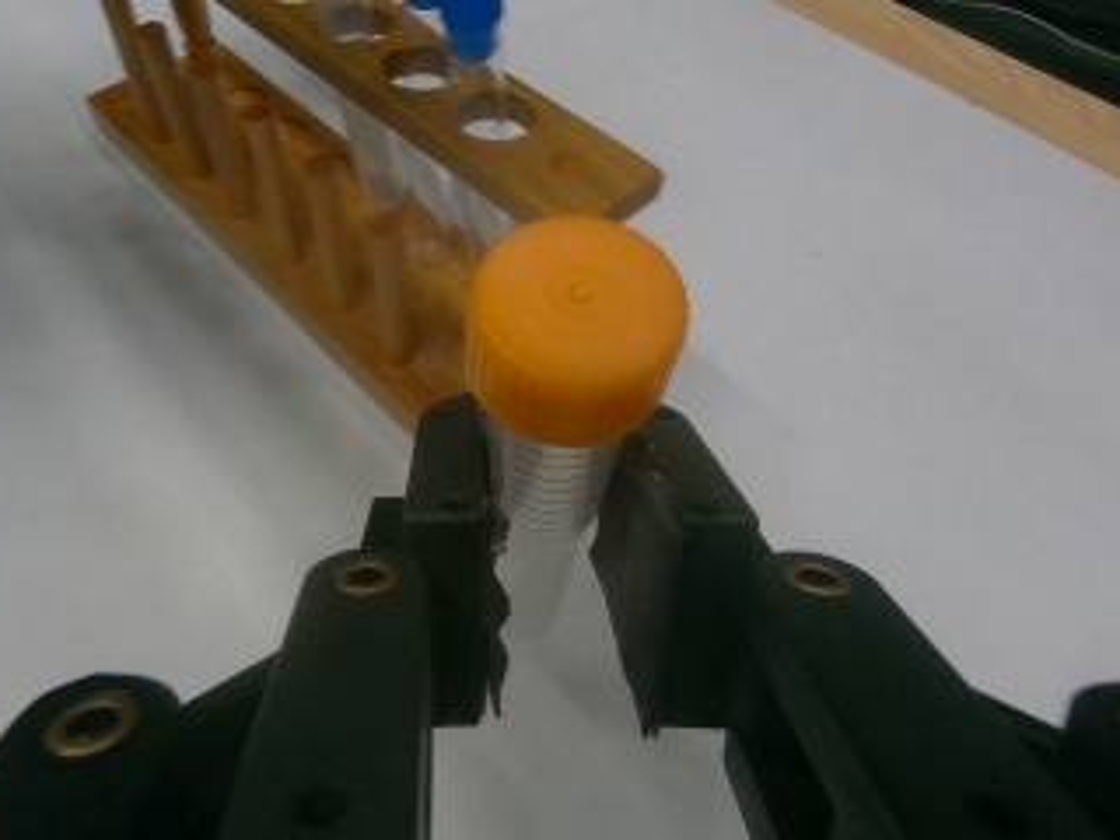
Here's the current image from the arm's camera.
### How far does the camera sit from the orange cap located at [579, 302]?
2.3 in.

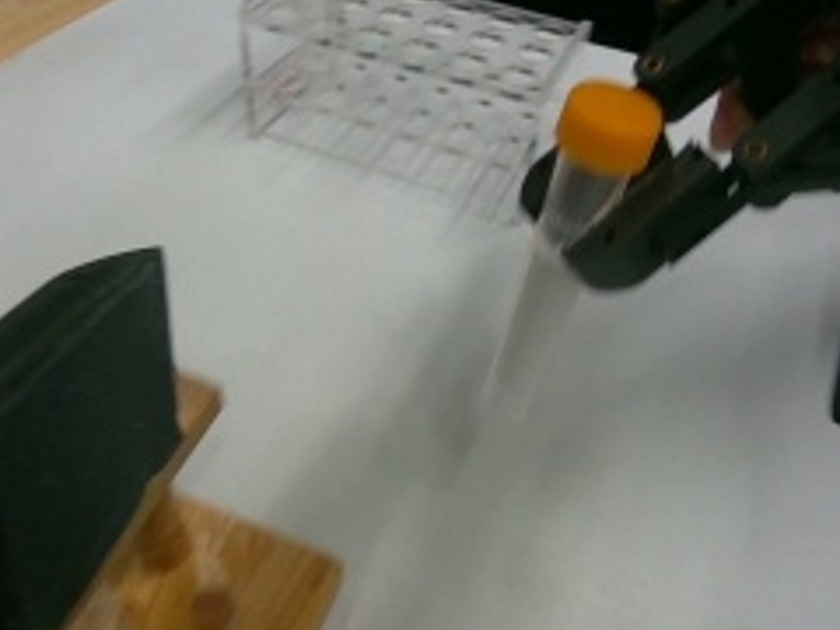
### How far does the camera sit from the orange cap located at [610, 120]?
6.2 in.

